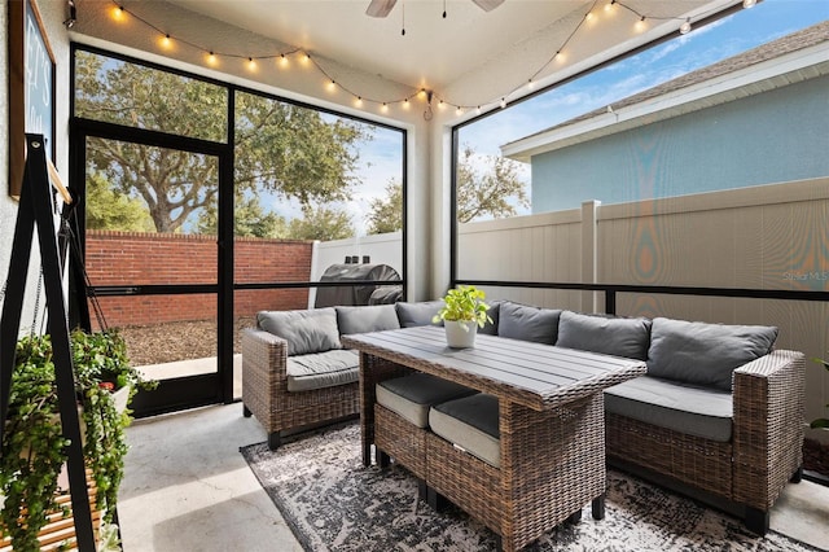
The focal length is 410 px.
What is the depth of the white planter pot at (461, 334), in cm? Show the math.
Opposite edges: (443, 326), (478, 326)
Physical span ≈ 18.5 cm
Span in the image = 478 - 443 = 35 px
Distance = focal length * physical span / span in the image = 410 * 18.5 / 35 = 216.7 cm
